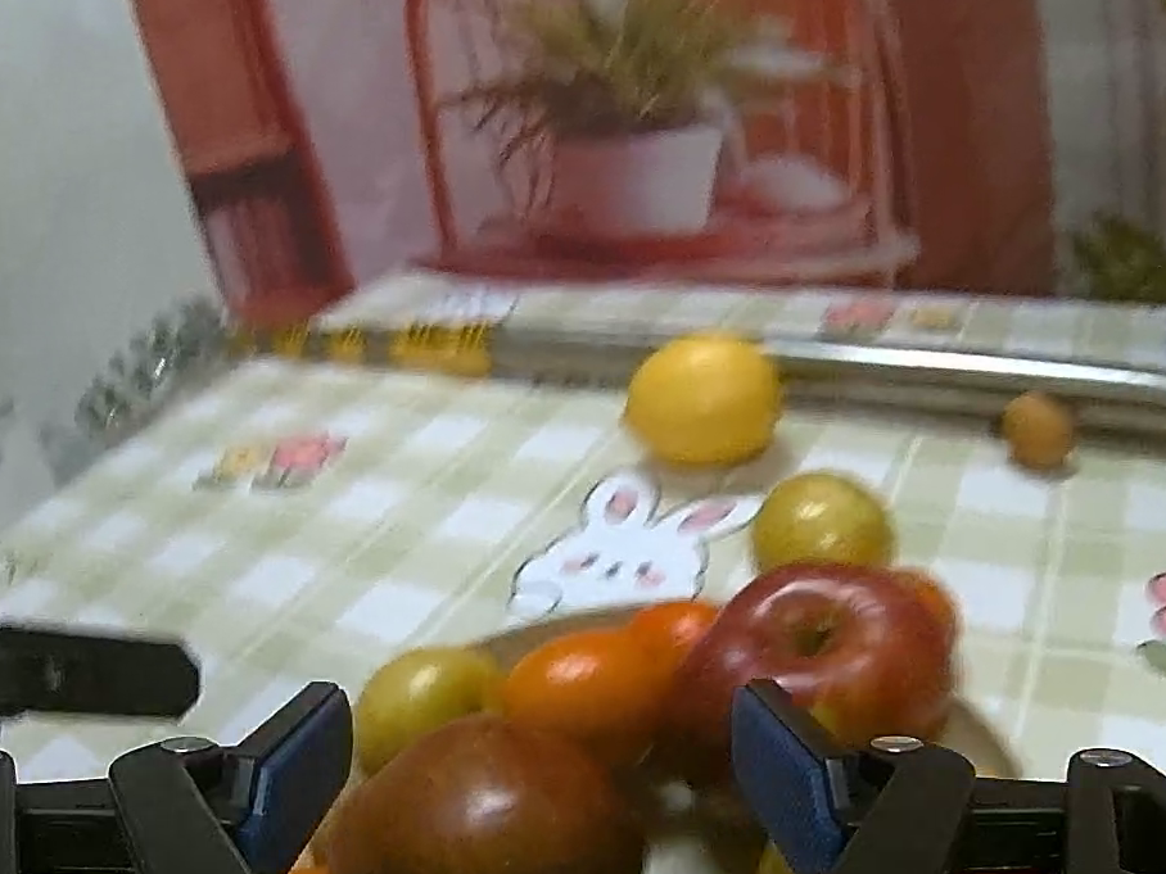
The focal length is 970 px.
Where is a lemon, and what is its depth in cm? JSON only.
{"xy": [704, 395], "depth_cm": 36.4}
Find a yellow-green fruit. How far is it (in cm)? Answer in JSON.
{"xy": [812, 517], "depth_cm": 28.3}
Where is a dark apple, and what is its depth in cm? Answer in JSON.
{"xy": [846, 639], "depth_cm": 20.0}
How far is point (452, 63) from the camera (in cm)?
76.9
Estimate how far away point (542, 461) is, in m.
0.424
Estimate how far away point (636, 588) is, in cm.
33.1
